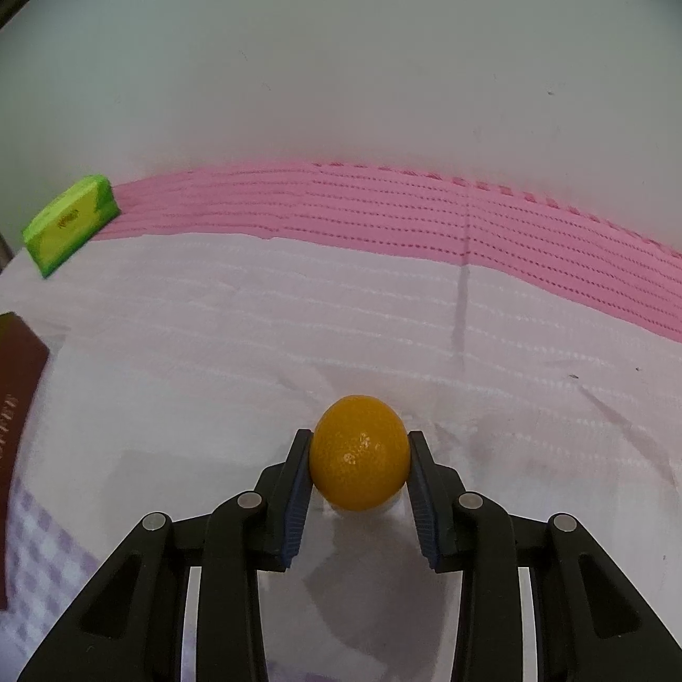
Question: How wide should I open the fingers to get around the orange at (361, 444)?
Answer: Side to side, the width of the orange at (361, 444) is about 33 mm.

